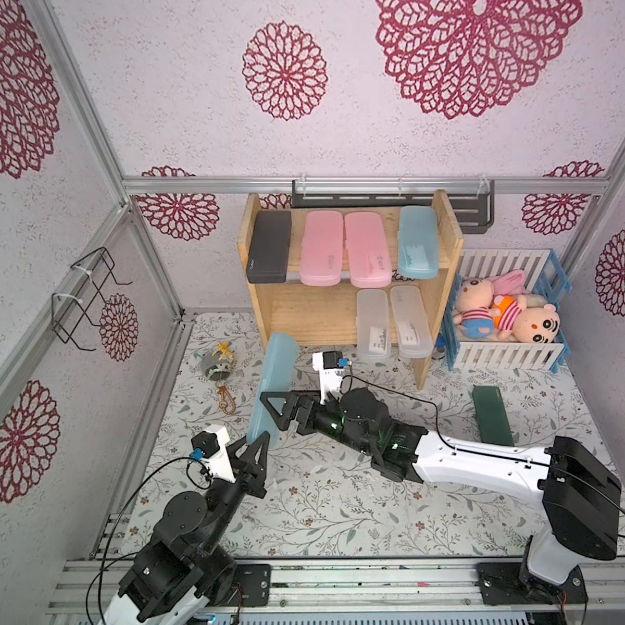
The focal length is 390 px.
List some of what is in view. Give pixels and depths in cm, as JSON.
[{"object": "pink plush doll", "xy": [477, 297], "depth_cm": 106.4}, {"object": "small toy with yellow star", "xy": [220, 365], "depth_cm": 102.7}, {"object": "orange striped plush doll", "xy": [527, 317], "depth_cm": 102.7}, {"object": "blue white toy crib", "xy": [545, 275], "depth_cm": 116.6}]
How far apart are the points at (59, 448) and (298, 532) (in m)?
0.509
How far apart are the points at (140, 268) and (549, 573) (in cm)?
117.3
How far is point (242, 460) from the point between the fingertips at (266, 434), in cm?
7.9
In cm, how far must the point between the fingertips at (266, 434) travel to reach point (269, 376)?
10.5
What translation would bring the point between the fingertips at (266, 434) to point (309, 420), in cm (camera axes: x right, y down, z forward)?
8.3, -3.8, -6.0
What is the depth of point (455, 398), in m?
1.036
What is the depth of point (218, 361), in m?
1.026
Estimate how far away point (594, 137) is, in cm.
89.4
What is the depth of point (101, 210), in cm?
90.4
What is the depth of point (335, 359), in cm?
66.0
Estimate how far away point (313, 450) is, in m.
0.940
